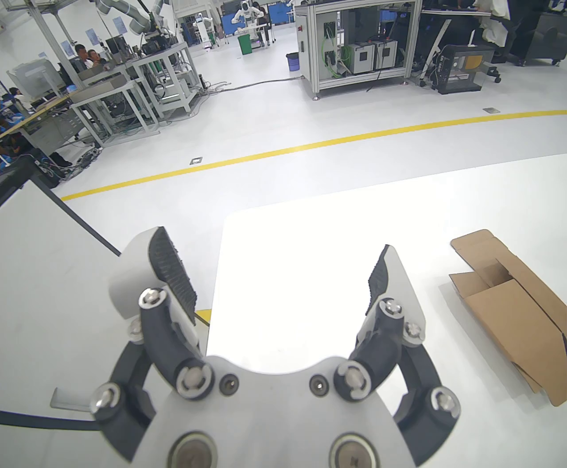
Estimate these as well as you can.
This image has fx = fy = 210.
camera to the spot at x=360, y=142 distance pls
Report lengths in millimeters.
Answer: 1782 mm
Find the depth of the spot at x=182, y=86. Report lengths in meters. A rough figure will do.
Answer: 2.96 m
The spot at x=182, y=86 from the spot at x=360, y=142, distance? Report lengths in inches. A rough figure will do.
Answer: 108 in
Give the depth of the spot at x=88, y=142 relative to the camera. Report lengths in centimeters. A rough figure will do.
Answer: 312 cm
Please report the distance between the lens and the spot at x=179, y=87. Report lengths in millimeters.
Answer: 2842 mm
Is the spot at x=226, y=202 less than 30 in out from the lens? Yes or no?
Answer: No
